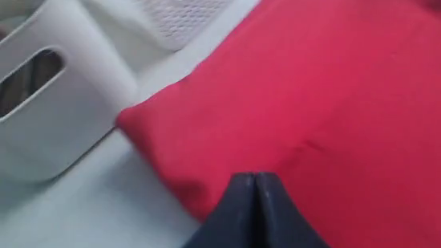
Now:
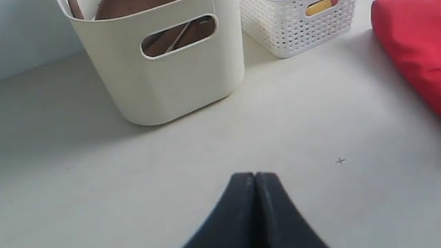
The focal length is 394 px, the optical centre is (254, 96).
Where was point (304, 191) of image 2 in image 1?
hidden
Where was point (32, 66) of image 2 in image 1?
out of view
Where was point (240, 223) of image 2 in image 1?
on the gripper
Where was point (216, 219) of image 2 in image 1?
on the gripper
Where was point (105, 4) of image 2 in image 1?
out of view
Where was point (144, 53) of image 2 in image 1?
out of view
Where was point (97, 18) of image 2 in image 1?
out of view
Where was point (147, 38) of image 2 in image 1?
out of view
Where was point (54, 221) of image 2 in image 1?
out of view
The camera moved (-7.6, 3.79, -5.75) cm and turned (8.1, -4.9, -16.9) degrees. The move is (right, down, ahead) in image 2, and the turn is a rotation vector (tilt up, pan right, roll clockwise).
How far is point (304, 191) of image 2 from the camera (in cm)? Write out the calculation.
In image 1: hidden, so can't triangulate
Depth by eye ≈ 36.7 cm
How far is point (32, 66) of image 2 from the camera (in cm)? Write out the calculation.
In image 1: out of view, so can't triangulate
Depth by eye ≈ 57.8 cm
